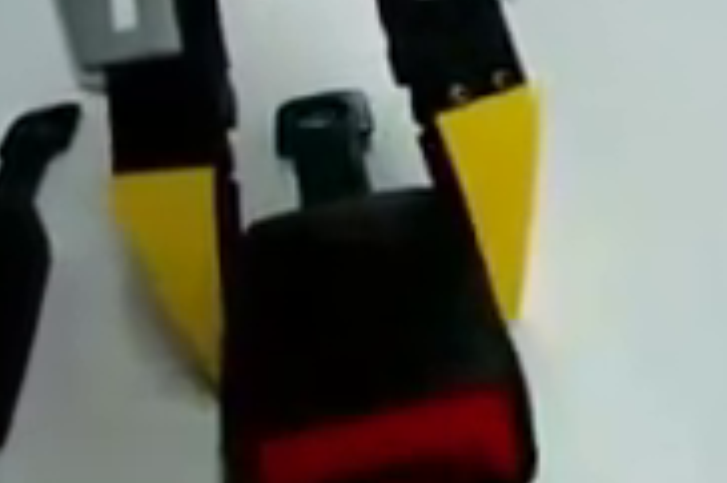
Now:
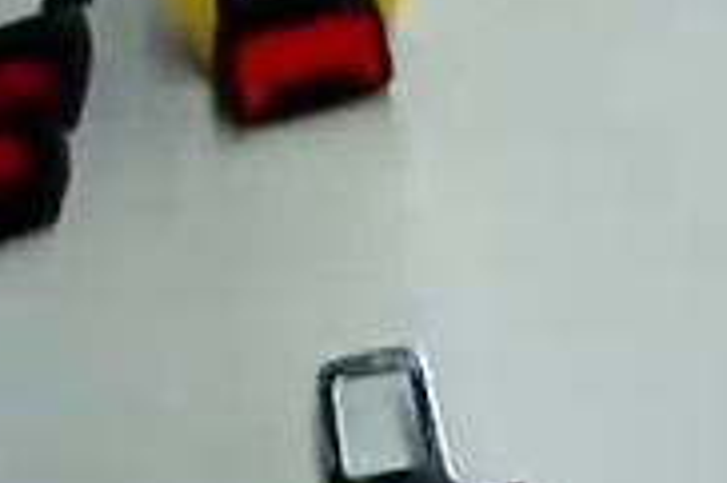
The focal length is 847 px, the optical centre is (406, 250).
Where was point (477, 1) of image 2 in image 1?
[643, 247]
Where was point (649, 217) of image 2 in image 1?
out of view
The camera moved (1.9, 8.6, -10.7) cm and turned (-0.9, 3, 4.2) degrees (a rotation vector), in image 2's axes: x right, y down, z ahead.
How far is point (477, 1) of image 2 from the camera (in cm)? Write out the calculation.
Same point in image 1: (643, 247)
Lens distortion: too large to triangulate
Depth ≈ 30.6 cm
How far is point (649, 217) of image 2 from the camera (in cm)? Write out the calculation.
Same point in image 1: out of view, so can't triangulate
Depth ≈ 20.3 cm
